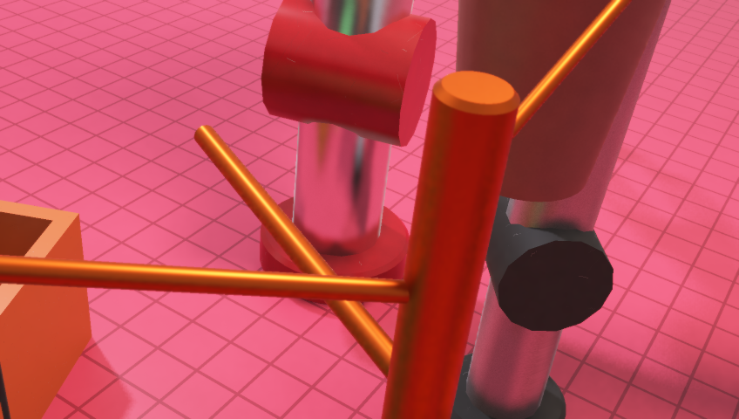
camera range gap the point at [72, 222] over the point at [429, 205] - 15.2in
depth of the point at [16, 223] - 24.4in
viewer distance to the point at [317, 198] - 28.6in
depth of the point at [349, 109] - 26.0in
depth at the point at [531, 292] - 20.9in
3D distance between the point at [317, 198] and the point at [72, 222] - 8.0in
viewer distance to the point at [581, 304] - 21.2in
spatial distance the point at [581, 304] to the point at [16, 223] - 15.7in
